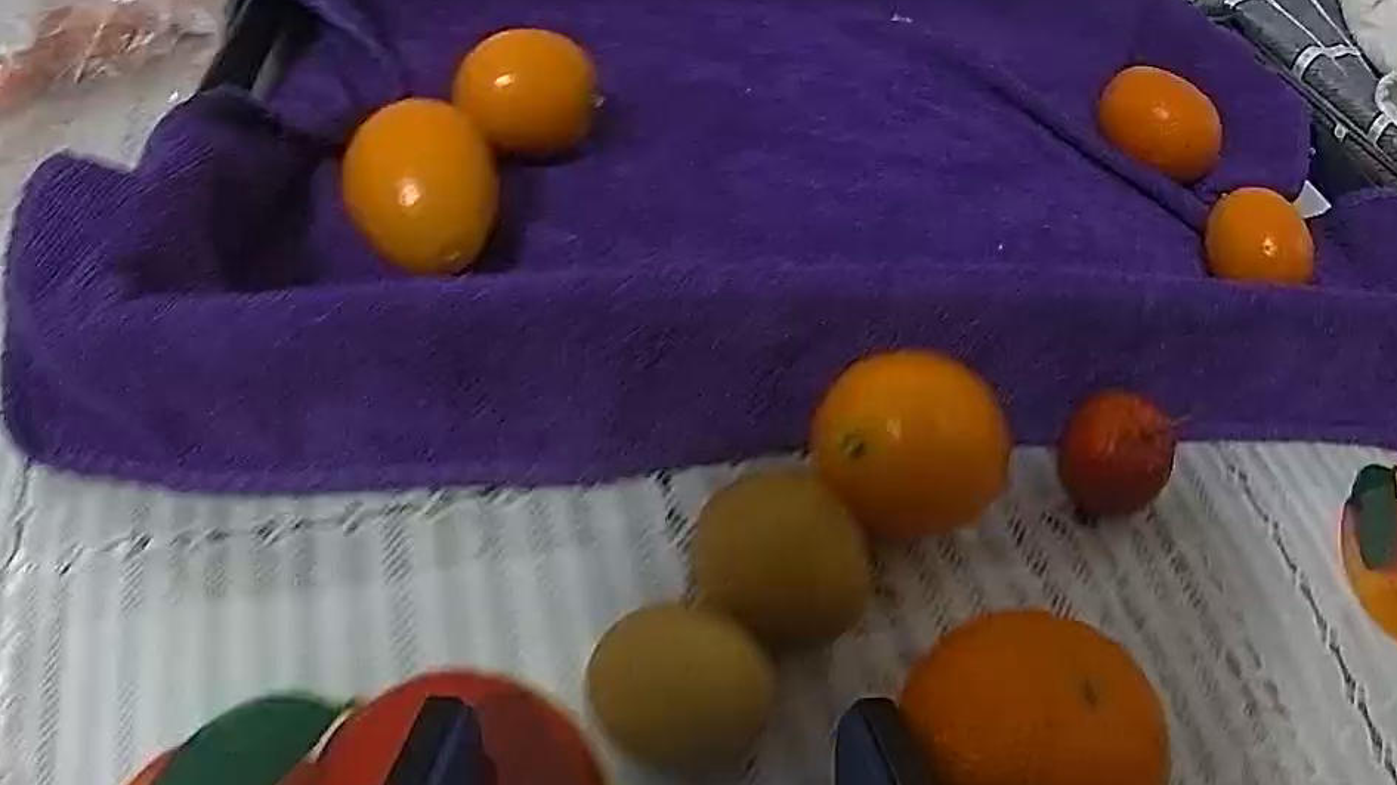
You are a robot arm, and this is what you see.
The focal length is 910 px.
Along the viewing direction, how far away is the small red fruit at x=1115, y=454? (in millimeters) 149 mm
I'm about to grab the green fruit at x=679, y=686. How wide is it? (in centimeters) 2.5 cm
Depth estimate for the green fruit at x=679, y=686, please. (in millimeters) 118 mm
